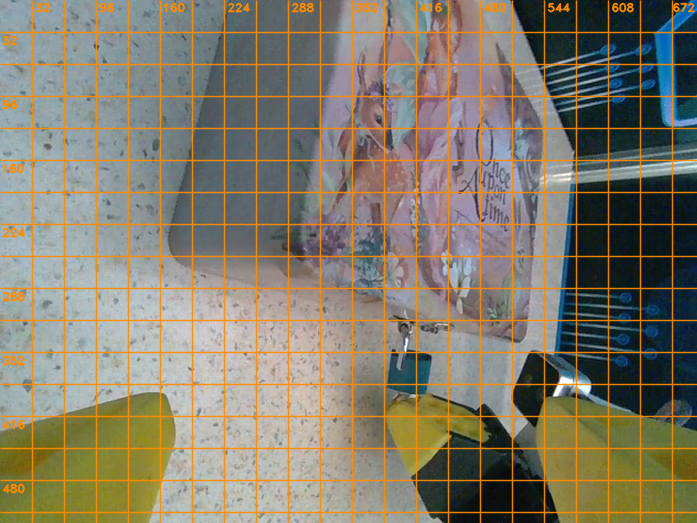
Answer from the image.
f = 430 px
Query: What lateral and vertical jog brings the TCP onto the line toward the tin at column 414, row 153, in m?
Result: 0.025 to the right, 0.031 up
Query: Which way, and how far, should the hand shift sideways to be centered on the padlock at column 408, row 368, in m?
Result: 0.033 to the right
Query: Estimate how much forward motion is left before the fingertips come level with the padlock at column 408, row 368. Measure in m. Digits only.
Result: 0.130
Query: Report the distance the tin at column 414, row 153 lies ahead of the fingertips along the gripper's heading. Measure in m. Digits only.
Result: 0.119
